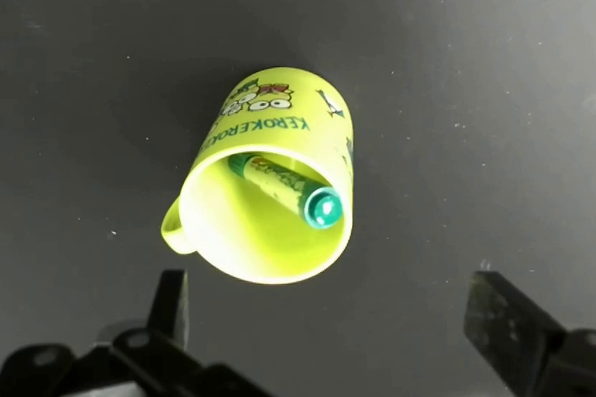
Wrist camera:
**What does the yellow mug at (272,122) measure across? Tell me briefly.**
Looks like 83 mm.

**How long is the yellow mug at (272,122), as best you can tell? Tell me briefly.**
Around 124 mm long.

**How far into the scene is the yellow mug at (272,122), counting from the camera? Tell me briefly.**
254 mm, roughly.

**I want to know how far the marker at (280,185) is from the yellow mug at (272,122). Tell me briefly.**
Somewhere around 32 mm.

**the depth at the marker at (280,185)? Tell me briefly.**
263 mm, roughly.

